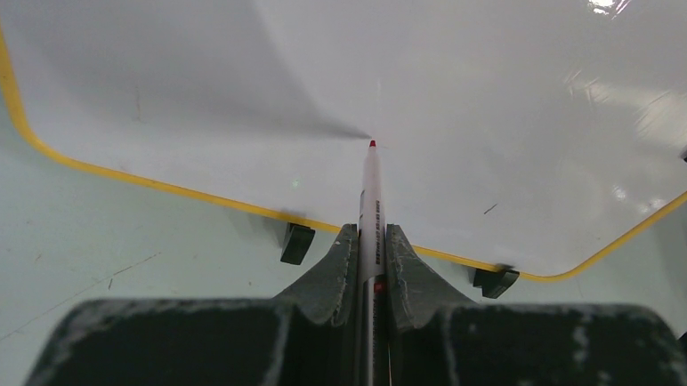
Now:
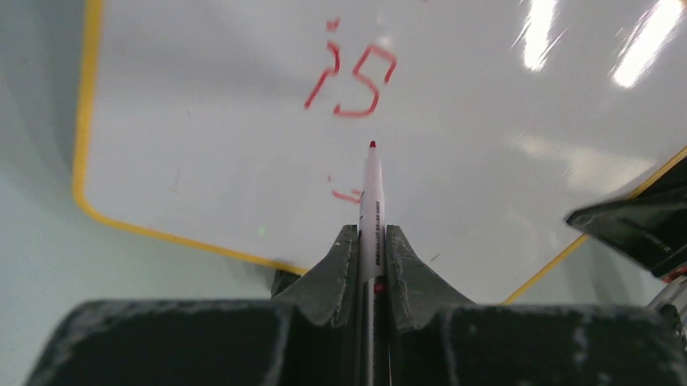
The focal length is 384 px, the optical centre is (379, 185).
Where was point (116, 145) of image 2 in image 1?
[43, 52]
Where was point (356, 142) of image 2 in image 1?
[377, 39]
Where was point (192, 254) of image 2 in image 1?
[185, 204]
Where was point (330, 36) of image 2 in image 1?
out of view
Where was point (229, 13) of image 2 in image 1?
out of view
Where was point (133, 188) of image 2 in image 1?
[86, 115]
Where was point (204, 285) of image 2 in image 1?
[201, 241]
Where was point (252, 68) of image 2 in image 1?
out of view
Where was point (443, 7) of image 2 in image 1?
out of view
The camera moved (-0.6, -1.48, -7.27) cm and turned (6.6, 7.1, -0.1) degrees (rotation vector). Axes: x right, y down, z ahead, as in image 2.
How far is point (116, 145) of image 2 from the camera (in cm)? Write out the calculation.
Match in image 1: (43, 52)
Lens distortion: small
Corrected for the turn = (43, 52) rotated by (-6.6, -7.1, 0.1) degrees = (-37, 86)
Disparity in x = -37 - 116 = -153 px
Pixels from centre = -37 - 379 = -416 px
Depth = (focal length * move right - pixels from centre * move ahead) / disparity = (384 * (-0.6) - (-416) * (-7.27)) / (-153) = (-230.4 - 3024.32) / (-153) = -3254.72 / (-153) = 21.3 cm
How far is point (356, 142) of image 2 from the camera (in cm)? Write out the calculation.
Match in image 1: (377, 39)
Lens distortion: small
Corrected for the turn = (377, 39) rotated by (-6.6, -7.1, 0.1) degrees = (330, 87)
Disparity in y = 87 - 142 = -55 px
Pixels from centre = 87 - 185 = -98 px
Depth = (focal length * move down - pixels from centre * move ahead) / disparity = (384 * (-1.48) - (-98) * (-7.27)) / (-55) = (-568.32 - 712.46) / (-55) = -1280.78 / (-55) = 23.3 cm
